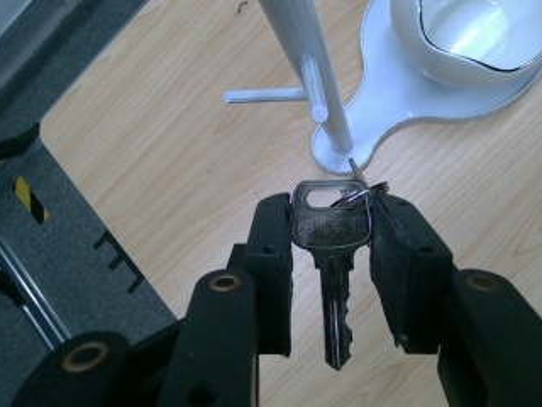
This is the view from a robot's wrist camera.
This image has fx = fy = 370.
<question>Could you estimate how far the post is from the camera (cm)?</question>
<answer>Depth: 17 cm.</answer>
<question>I need to know if the silver key is closer than 6 cm to the camera. (Y/N)</question>
<answer>N</answer>
